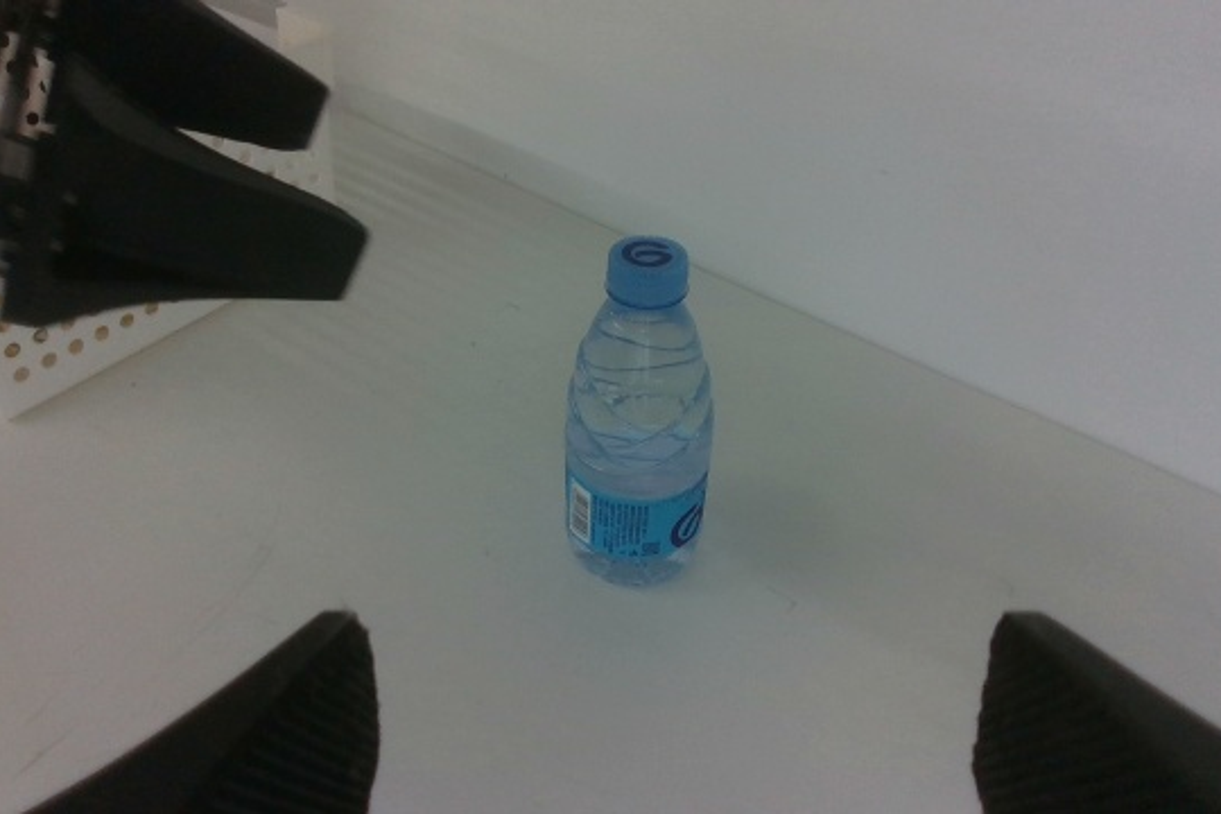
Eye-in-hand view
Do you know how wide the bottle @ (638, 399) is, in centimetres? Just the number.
6.1
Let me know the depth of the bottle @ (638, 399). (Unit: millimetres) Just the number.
408
